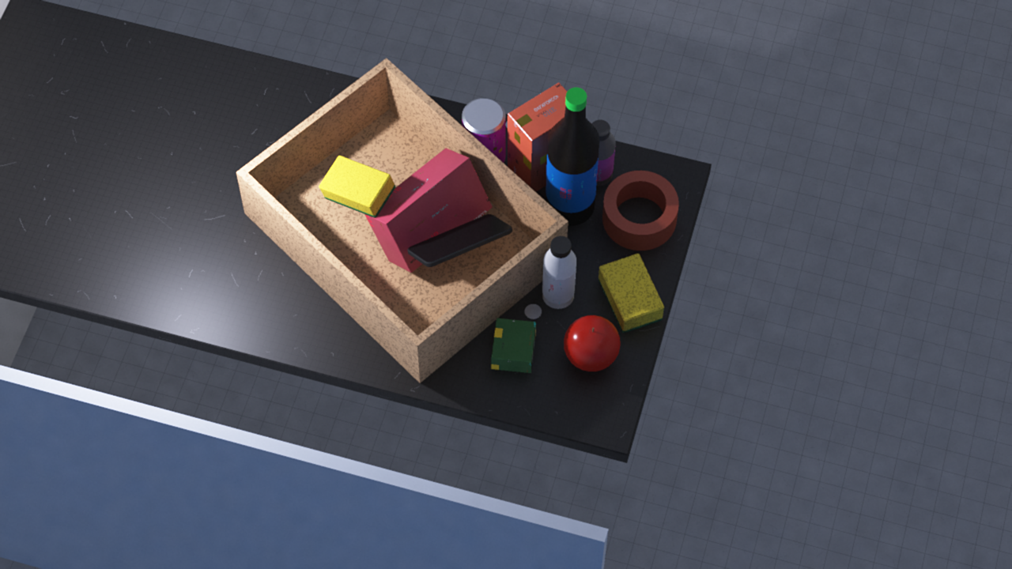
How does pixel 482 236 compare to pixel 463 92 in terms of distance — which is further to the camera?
pixel 463 92

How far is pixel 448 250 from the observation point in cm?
316.5

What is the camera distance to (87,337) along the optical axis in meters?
3.96

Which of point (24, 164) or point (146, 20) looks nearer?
point (24, 164)

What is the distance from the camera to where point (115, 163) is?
10.981 feet

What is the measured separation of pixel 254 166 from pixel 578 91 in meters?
0.51

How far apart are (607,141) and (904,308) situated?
0.99m

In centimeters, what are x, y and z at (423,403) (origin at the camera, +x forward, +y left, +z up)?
(315.8, 12.1, -17.5)

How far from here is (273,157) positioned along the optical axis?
3225mm

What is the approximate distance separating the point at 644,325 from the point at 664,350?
745mm

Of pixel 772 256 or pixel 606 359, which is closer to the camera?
pixel 606 359

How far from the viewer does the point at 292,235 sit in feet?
10.46

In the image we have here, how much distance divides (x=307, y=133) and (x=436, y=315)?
34.0cm

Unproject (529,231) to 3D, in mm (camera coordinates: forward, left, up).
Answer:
(3269, -36, 80)

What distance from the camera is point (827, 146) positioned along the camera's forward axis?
416.0 cm

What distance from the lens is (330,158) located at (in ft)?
10.99

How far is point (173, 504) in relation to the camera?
3263mm
